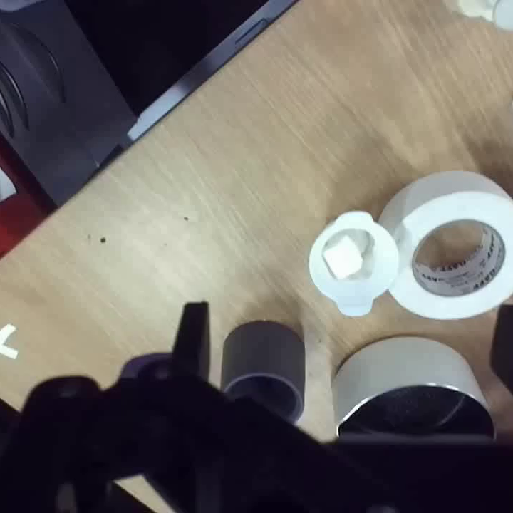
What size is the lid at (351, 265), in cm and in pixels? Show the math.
True span ≈ 8.0 cm
Edge pixels: (323, 294), (385, 230)
Span in pixels = √((385 − 323)² + (294 − 230)²) = 89 px
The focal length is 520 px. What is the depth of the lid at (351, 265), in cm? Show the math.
Distance = focal length × true span / span in pixels = 520 × 8.0 / 89 = 46.7 cm
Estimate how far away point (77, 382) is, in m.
0.109
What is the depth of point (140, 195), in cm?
52.7
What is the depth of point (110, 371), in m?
0.649
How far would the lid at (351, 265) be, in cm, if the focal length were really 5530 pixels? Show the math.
Distance = focal length × true span / span in pixels = 5530 × 8.0 / 89 = 497.1 cm
